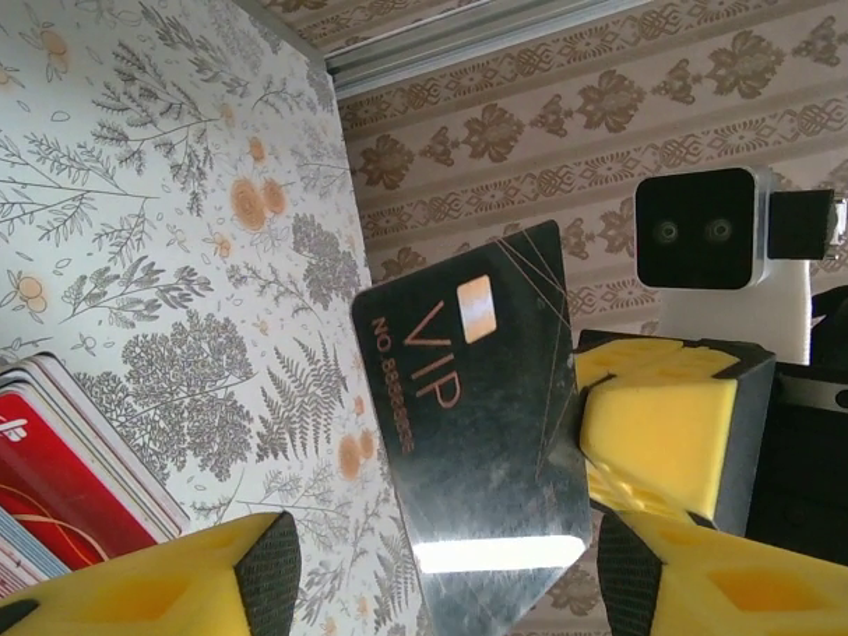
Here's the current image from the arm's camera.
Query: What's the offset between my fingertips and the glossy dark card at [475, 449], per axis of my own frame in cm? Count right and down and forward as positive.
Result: +0.5, -0.7, +1.4
